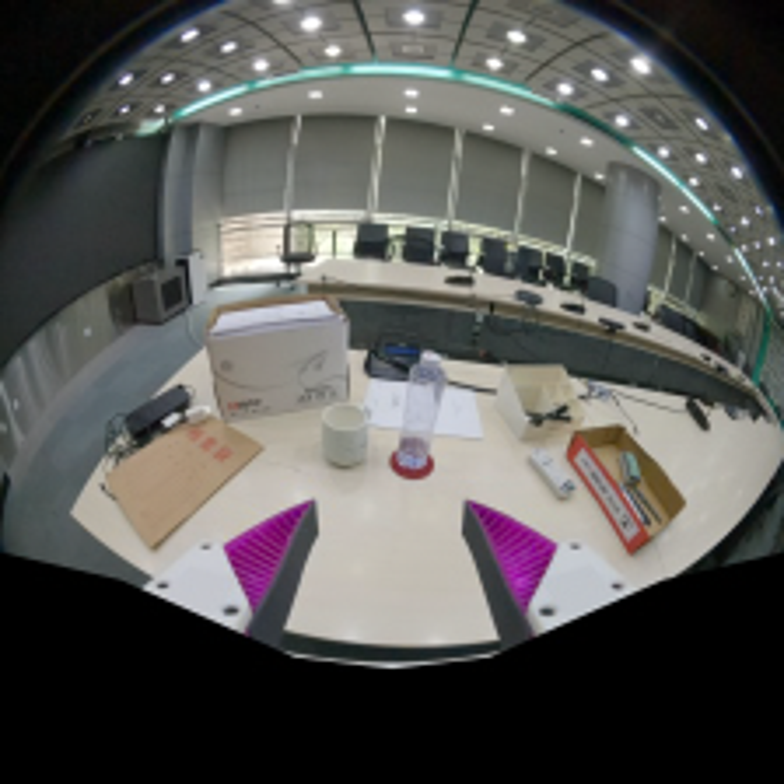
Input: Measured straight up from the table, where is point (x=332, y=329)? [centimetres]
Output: 20.6 cm.
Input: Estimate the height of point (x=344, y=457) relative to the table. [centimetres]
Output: 3.1 cm.
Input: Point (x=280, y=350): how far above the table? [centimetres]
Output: 17.1 cm.
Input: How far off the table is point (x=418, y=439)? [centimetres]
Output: 9.1 cm.
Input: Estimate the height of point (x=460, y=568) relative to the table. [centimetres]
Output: 0.0 cm.
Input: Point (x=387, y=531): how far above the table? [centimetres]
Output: 0.0 cm.
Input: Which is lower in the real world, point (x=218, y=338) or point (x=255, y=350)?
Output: Point (x=255, y=350).
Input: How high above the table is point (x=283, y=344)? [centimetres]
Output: 18.4 cm.
